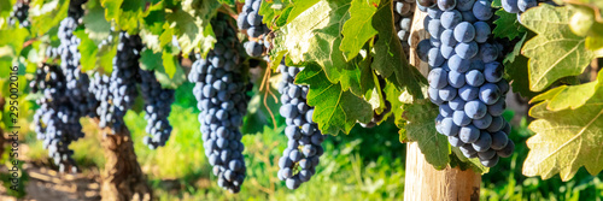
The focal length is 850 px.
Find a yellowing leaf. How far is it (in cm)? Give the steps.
Location: (426, 132)
Edges: (413, 102), (444, 167)
Apparent size = √((444 - 413)² + (167 - 102)²) = 72 px
Real size ≈ 6.7 cm
Distance = focal length × real size / apparent size = 850 × 6.7 / 72 = 79.1 cm
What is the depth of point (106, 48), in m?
1.230
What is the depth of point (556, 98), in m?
0.634
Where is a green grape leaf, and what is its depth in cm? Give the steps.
Location: (332, 102)
Edges: (299, 72), (355, 123)
Apparent size = √((355 - 299)² + (123 - 72)²) = 76 px
Real size ≈ 7.2 cm
Distance = focal length × real size / apparent size = 850 × 7.2 / 76 = 80.5 cm
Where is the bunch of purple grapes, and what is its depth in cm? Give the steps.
Location: (222, 105)
Edges: (217, 16), (227, 189)
Apparent size = √((227 - 217)² + (189 - 16)²) = 173 px
Real size ≈ 22.3 cm
Distance = focal length × real size / apparent size = 850 × 22.3 / 173 = 109.6 cm
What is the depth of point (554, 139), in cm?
67.6
